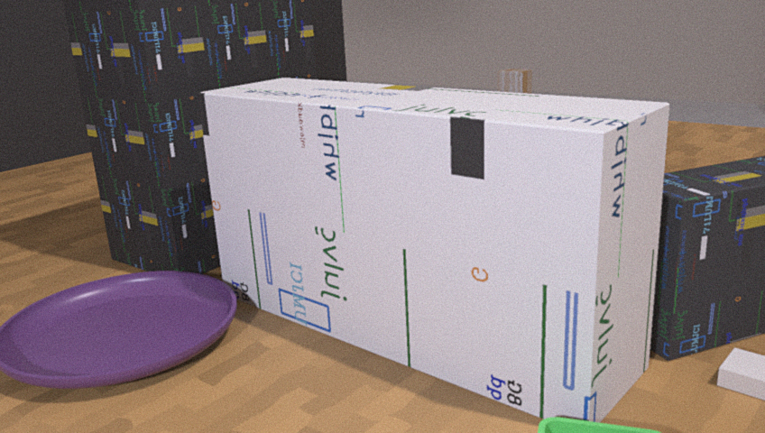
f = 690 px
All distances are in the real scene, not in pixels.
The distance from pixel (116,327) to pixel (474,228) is 9 in.
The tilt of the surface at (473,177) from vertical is 0 degrees.
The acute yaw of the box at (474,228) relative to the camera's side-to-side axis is 40 degrees.
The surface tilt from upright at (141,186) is 0 degrees.
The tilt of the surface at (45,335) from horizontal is 0 degrees.
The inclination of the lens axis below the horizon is 18 degrees.
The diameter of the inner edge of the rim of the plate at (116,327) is 5 in.
